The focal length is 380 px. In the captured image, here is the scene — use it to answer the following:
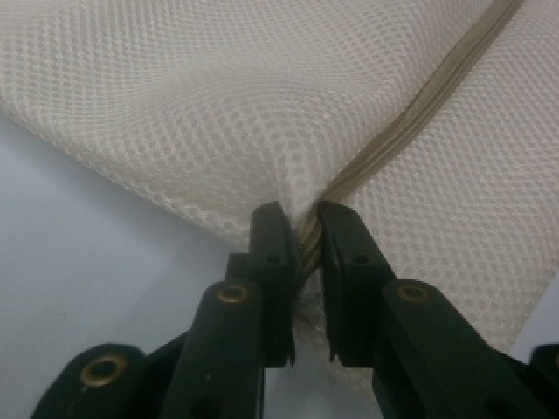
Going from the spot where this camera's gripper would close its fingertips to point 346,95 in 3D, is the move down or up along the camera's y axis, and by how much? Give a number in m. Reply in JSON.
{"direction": "up", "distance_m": 0.048}

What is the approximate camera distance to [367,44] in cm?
16.5

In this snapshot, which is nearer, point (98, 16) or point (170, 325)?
point (170, 325)

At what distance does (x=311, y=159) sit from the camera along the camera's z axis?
107mm

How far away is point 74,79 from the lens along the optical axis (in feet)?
0.517

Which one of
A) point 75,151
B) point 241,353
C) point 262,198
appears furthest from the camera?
point 75,151

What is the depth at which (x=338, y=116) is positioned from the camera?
121 millimetres

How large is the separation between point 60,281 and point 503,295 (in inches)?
5.65

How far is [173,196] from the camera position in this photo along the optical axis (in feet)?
0.402

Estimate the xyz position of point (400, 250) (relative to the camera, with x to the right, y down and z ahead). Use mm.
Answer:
(35, 12, 110)

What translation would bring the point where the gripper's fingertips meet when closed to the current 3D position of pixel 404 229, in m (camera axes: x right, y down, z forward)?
(0.032, -0.001, 0.002)

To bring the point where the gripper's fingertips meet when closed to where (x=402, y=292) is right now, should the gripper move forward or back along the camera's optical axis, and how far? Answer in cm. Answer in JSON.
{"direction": "back", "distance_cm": 4.4}

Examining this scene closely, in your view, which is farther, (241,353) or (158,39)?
(158,39)

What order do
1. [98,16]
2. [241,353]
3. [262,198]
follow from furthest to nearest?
[98,16], [262,198], [241,353]

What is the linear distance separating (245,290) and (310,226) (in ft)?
0.118

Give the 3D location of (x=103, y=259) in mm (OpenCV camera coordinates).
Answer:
(-66, 19, 140)

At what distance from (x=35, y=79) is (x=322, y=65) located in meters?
0.120

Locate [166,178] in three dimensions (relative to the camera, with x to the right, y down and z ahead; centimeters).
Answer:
(-3.6, -1.0, 12.1)

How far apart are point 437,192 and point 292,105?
0.057 m

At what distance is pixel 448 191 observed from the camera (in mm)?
132

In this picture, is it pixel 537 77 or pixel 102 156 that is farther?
pixel 537 77

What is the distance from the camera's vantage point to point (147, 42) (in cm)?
17.1

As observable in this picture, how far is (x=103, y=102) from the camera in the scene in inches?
6.00

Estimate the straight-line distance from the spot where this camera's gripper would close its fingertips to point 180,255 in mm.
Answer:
47

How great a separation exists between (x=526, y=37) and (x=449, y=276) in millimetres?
142

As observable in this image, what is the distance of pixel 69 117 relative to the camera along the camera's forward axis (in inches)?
5.68

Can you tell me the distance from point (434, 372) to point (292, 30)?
16.5cm
